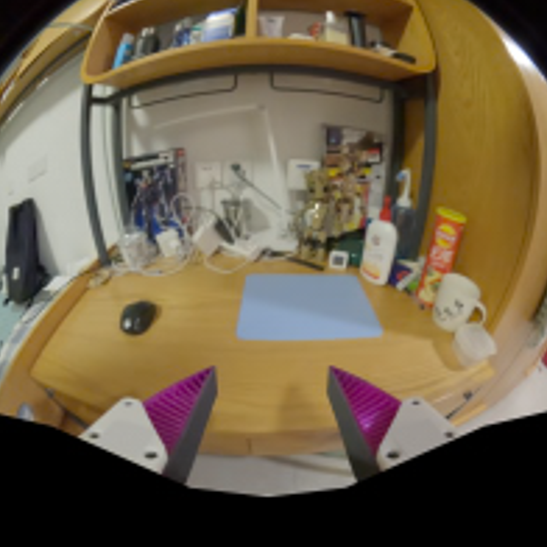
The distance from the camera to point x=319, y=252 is 25.0 inches.
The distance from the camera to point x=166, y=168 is 23.9 inches.
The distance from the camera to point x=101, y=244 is 22.3 inches.
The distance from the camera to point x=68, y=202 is 27.4 inches.
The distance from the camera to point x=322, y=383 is 12.5 inches.
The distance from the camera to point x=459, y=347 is 12.6 inches.
